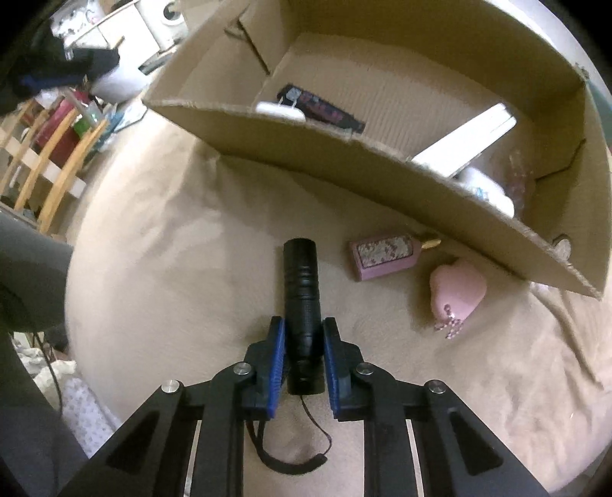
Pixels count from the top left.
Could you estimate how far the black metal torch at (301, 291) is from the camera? It's about 11.9 centimetres away.
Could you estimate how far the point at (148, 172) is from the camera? It's about 18.7 centimetres away.
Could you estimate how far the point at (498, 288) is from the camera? It's about 13.5 centimetres away.
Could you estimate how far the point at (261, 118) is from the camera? It's about 7.9 centimetres away.
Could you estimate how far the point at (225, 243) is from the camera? It's about 15.9 centimetres away.
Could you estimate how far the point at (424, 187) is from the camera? It's about 8.1 centimetres away.
